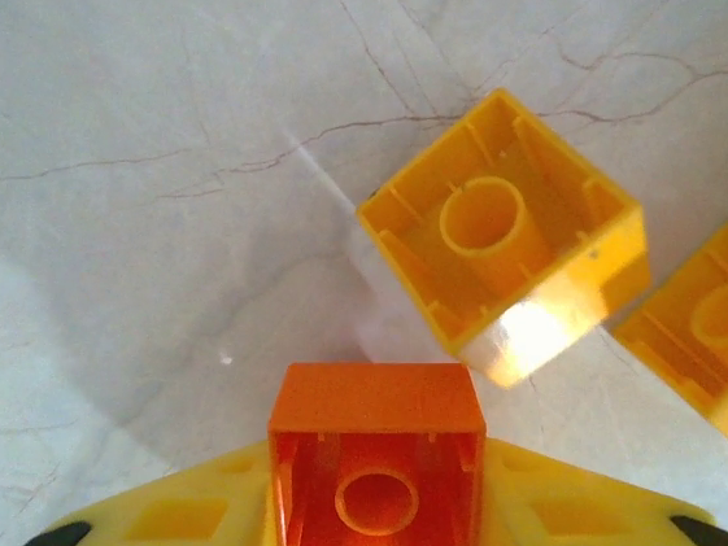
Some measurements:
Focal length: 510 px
Question: Which is more close to camera, the orange brick at (375, 410) or pixel (118, 324)?
Answer: Comparing the orange brick at (375, 410) and pixel (118, 324), the smaller distance from the camera belongs to the orange brick at (375, 410).

Question: Give the depth of pixel (576, 542) relative to the camera. Report lengths in cm. Round it.
Answer: Along the camera's viewing axis, pixel (576, 542) is 6 centimeters out.

Question: Pixel (576, 542) from pixel (253, 523), distance in cm? Round it.
Answer: Measured point to point, pixel (576, 542) and pixel (253, 523) are 4 centimeters apart.

